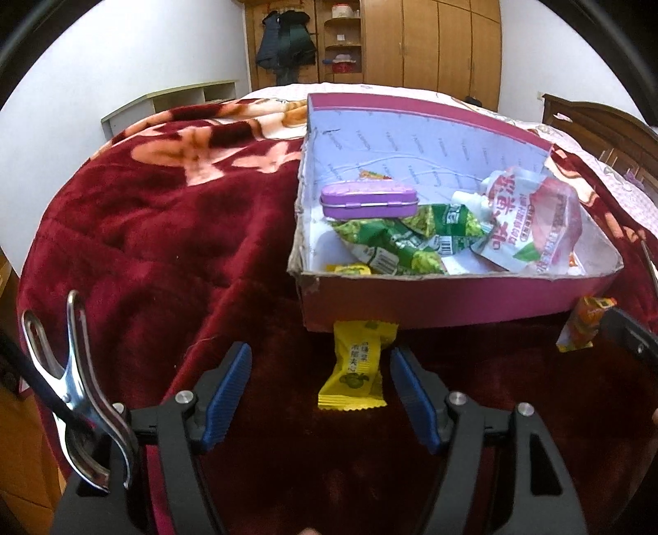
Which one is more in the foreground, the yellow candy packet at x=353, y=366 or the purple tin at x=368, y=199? The yellow candy packet.
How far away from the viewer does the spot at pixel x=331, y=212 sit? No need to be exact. 14 cm from the camera.
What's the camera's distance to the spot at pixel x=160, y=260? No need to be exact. About 15 cm.
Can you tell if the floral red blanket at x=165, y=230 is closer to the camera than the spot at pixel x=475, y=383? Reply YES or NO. NO
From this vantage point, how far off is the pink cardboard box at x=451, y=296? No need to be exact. Approximately 10 cm.
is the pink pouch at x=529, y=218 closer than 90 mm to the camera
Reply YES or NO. NO
